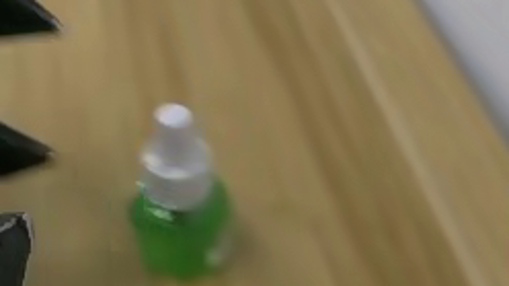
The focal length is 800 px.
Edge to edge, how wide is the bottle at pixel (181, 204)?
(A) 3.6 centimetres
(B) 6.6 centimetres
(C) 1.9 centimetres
A
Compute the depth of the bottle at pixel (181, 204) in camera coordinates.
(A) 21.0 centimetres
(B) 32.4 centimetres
B
